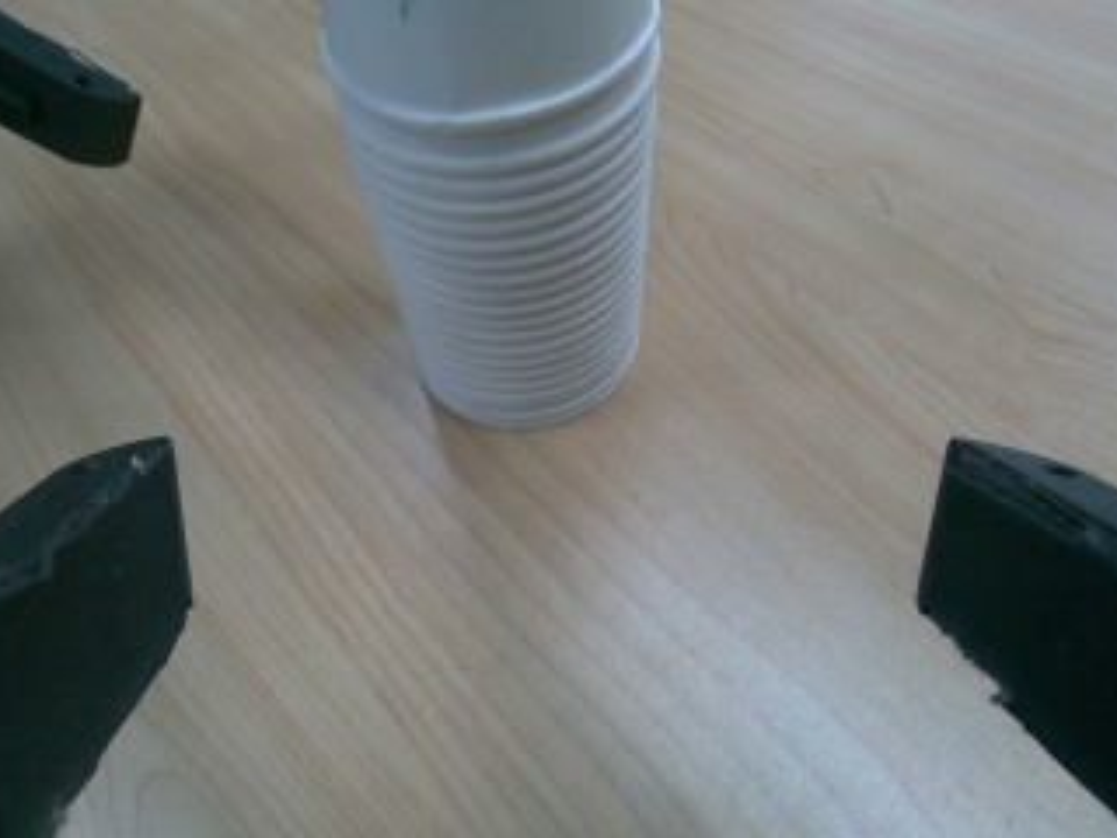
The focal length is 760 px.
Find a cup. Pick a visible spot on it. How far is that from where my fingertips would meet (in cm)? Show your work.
Where the fingertips would meet: at (543, 462), depth ≈ 11.2 cm
Cup: at (493, 89), depth ≈ 13.7 cm
Ahead = object depth - fingertip depth = 13.7 - 11.2 = 2.5 cm
Right of the fingertips ≈ -0.7 cm
Down from the fingertips ≈ -6.6 cm
Distance = √(ahead² + right² + down²) = √(2.5² + (-0.7)² + (-6.6)²) = 7.1 cm
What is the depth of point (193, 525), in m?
0.226
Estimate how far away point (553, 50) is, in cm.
13.4
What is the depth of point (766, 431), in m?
0.219
